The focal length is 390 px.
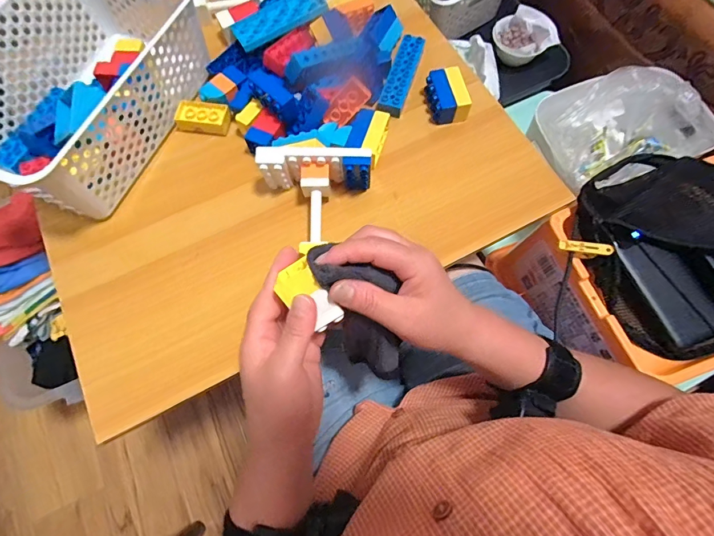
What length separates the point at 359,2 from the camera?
0.563 metres

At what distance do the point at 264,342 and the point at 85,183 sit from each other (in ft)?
0.974

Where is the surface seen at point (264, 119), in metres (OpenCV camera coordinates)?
(-0.116, -0.188, 0.493)

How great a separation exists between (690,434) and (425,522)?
0.192 meters

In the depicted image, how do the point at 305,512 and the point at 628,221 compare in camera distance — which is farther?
the point at 628,221

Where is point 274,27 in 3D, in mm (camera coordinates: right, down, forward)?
(-114, -331, 538)

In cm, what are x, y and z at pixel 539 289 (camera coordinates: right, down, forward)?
(26.1, 3.1, 55.9)

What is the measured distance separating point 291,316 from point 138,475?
2.616 feet

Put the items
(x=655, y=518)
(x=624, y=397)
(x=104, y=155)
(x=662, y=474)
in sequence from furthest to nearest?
(x=104, y=155) → (x=624, y=397) → (x=662, y=474) → (x=655, y=518)

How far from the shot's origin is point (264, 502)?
278 mm

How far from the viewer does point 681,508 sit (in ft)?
0.617

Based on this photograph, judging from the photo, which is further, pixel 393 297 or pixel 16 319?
pixel 16 319

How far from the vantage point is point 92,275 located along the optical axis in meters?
0.445

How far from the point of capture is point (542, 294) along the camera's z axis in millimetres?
555

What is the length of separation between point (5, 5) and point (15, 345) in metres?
0.508

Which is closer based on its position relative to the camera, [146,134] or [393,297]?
[393,297]

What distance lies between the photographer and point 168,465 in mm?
836

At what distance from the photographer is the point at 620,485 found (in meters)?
0.204

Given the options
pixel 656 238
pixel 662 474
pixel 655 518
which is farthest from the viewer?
pixel 656 238

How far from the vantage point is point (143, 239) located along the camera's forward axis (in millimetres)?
476

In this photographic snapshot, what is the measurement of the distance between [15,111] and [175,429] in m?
0.657

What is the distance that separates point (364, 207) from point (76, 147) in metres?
0.307

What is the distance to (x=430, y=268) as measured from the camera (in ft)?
0.983
